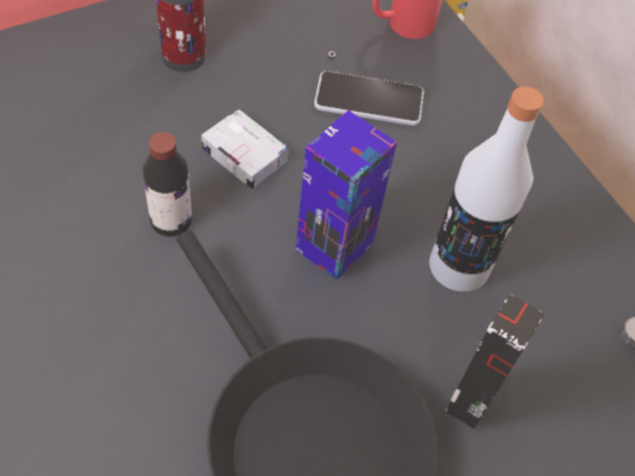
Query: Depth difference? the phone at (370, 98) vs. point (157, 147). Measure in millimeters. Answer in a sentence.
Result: The gap is 260 millimeters.
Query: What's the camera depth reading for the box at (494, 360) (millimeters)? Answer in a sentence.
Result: It's roughly 829 millimeters from the lens.
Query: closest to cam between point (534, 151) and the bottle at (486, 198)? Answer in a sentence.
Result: Pretty sure it's the bottle at (486, 198).
